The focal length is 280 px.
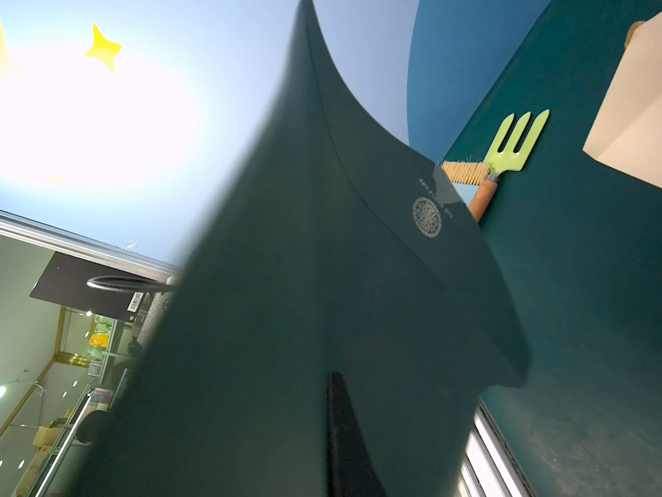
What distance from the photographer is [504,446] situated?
1.096ft

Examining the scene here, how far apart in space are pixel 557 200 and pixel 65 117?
775mm

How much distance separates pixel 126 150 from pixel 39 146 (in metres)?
0.146

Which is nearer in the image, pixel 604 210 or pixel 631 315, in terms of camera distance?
pixel 631 315

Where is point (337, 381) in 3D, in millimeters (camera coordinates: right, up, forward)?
(2, -35, 83)

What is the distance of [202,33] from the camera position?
1.405ft

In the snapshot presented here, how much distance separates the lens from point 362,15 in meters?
0.459

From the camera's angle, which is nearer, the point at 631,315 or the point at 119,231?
the point at 631,315

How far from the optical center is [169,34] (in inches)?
16.56

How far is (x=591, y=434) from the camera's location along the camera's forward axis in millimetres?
277

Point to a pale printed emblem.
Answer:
(428, 222)

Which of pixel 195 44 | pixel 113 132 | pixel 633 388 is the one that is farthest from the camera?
pixel 113 132

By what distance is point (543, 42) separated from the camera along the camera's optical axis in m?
0.444

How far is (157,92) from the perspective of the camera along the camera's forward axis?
46.0cm

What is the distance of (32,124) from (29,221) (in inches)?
7.59

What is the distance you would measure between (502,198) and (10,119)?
82.4 centimetres

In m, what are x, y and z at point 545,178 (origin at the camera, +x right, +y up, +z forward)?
(0.283, 0.088, 0.380)

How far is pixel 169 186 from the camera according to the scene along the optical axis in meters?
0.549
